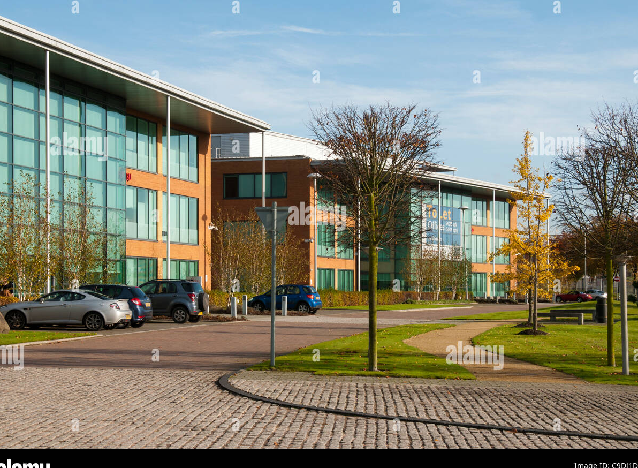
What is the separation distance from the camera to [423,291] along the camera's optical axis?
66.2 meters

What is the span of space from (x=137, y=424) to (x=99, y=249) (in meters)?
28.7

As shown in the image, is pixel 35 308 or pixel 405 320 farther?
pixel 405 320

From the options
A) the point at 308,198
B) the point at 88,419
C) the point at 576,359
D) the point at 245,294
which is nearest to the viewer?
the point at 88,419

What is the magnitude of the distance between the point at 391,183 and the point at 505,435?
24.4 ft

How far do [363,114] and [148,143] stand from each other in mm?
31474

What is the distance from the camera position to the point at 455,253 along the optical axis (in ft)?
224

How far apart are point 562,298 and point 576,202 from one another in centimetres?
6712

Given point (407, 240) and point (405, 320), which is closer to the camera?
point (407, 240)

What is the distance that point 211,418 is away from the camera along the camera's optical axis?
29.7 feet

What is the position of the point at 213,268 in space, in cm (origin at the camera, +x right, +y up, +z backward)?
(-695, -223, -4890)

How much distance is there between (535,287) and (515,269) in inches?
194

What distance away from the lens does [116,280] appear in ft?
127

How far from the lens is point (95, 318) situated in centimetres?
2465

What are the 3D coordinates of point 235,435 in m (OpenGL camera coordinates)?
(-0.90, -2.16, -7.99)

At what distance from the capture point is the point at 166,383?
1237 centimetres

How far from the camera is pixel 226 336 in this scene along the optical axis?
23.1 metres

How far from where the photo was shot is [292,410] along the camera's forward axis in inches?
389

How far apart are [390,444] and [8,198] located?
1048 inches

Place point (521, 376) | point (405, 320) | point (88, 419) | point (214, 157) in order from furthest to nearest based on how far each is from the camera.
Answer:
point (214, 157) → point (405, 320) → point (521, 376) → point (88, 419)

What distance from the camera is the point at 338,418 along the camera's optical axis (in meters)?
9.30

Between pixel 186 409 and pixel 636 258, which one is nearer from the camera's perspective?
pixel 186 409

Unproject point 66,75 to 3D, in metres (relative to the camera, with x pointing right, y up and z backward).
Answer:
(-12.19, 7.66, -36.02)
